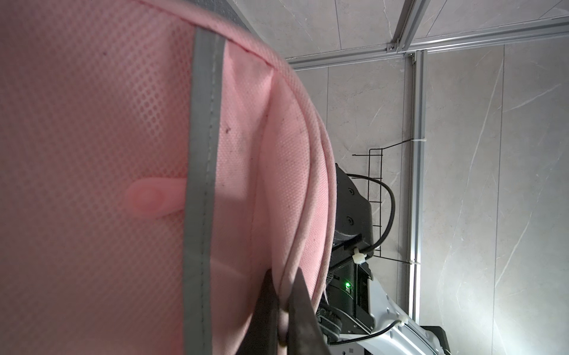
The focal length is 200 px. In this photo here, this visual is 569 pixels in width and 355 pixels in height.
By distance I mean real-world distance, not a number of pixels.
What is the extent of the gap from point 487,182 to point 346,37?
58.9cm

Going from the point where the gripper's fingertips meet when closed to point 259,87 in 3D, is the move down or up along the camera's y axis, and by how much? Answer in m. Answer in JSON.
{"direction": "up", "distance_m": 0.077}

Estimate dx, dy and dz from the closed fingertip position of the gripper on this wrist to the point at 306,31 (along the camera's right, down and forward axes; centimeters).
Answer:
(6.8, -44.1, 50.9)

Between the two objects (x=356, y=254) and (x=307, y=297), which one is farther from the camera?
(x=356, y=254)

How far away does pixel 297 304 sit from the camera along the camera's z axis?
0.229ft

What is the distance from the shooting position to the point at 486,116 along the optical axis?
23.17 inches

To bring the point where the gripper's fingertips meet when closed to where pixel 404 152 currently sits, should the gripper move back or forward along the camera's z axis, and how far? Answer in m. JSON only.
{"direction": "forward", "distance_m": 0.568}

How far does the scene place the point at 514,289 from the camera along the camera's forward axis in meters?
0.569

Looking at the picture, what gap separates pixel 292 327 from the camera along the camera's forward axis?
0.063m

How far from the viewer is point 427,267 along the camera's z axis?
0.637 meters

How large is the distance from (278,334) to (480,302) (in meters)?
0.848

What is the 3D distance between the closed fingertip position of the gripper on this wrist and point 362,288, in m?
0.145

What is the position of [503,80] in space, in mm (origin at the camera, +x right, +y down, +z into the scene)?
(640, -241, 576)

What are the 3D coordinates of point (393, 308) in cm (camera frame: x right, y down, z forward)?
(12.1, 14.5, 22.0)

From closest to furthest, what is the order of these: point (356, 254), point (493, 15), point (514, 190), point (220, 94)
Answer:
point (220, 94) < point (356, 254) < point (493, 15) < point (514, 190)

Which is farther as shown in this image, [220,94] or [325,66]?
[325,66]

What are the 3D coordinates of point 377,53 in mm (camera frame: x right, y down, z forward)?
(313, -362, 663)

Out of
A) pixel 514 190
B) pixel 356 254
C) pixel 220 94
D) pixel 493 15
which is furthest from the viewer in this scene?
pixel 514 190

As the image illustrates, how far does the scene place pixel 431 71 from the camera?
632 millimetres

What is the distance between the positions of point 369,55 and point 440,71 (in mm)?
221

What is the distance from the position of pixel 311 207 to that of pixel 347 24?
2.133 ft

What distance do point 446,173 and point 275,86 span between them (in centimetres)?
75.2

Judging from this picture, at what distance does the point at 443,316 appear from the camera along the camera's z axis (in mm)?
624

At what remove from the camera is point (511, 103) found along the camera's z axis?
1.873 ft

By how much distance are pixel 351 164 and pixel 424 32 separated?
42.1cm

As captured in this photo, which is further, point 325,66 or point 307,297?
point 325,66

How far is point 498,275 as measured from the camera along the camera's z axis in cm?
58.0
